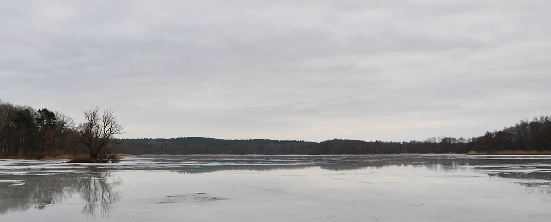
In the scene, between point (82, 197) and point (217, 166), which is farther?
point (217, 166)

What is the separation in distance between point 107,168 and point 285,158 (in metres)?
41.5

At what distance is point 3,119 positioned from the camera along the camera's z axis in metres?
62.9

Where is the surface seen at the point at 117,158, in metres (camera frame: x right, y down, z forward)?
(-17.39, 5.22, 46.06)

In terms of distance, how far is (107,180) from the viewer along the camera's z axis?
17.0 metres

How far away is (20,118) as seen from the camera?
60219mm

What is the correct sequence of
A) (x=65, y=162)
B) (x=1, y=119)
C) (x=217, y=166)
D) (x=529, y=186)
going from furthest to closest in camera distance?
(x=1, y=119) > (x=65, y=162) > (x=217, y=166) > (x=529, y=186)

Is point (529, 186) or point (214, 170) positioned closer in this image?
point (529, 186)

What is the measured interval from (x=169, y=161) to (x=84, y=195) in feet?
131

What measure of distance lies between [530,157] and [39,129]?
71126mm

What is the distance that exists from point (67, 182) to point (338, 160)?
34.5m

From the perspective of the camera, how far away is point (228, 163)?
1545 inches

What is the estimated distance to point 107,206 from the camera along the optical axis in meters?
9.74

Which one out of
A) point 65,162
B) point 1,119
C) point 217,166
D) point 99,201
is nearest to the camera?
point 99,201

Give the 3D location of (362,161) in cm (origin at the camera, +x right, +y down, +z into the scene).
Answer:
(933, 535, 4466)

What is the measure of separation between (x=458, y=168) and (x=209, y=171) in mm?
14758

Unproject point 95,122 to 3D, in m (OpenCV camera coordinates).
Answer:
(-20.04, 1.22, 46.44)

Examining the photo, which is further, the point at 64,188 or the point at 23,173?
the point at 23,173

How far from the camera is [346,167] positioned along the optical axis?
92.4 feet

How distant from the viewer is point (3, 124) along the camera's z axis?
62.5 m

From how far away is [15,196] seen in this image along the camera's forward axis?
11586 millimetres

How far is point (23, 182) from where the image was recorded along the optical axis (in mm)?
16359

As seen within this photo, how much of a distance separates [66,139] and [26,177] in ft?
186
